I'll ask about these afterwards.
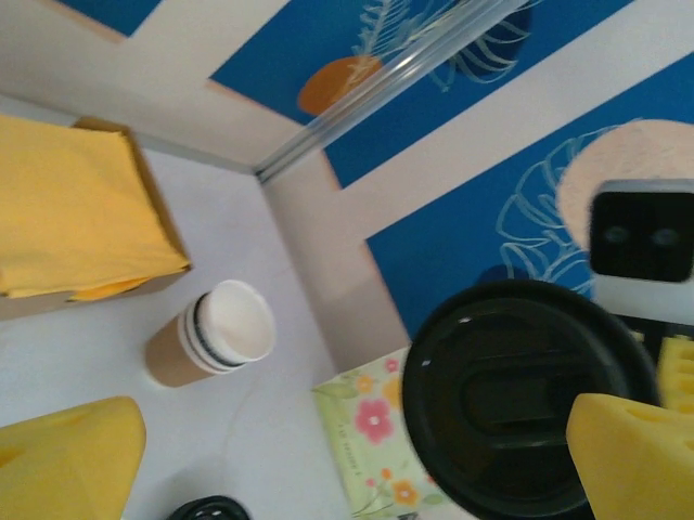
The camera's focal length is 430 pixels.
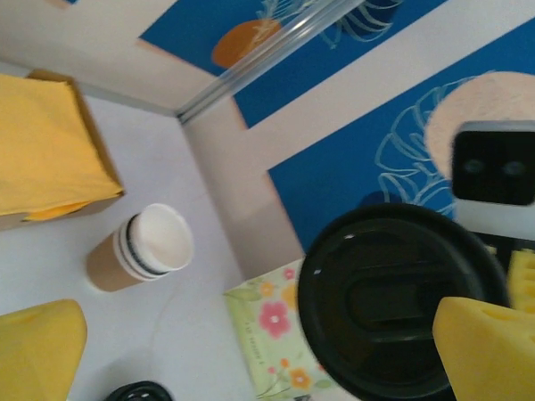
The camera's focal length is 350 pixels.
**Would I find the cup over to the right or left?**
left

